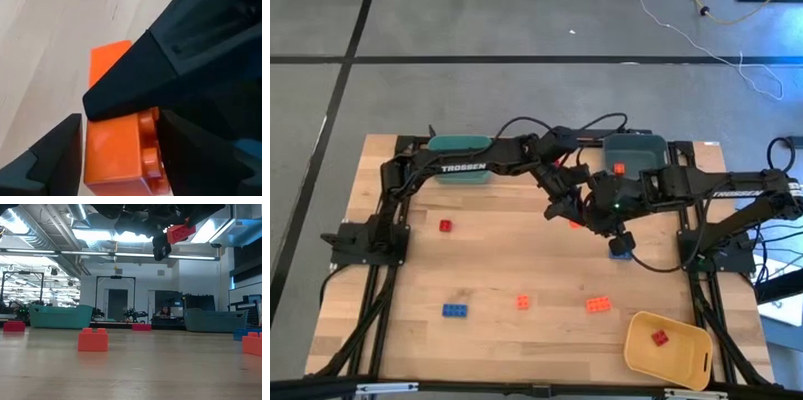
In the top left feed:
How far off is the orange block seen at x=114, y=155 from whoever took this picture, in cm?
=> About 9.3 cm
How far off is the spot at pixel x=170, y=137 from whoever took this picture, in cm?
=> About 9.6 cm
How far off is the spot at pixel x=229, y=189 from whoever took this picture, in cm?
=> About 6.5 cm
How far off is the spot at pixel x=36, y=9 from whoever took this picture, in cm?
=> About 32.7 cm
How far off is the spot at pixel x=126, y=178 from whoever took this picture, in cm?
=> About 8.9 cm
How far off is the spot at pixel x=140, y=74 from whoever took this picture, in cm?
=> About 9.7 cm
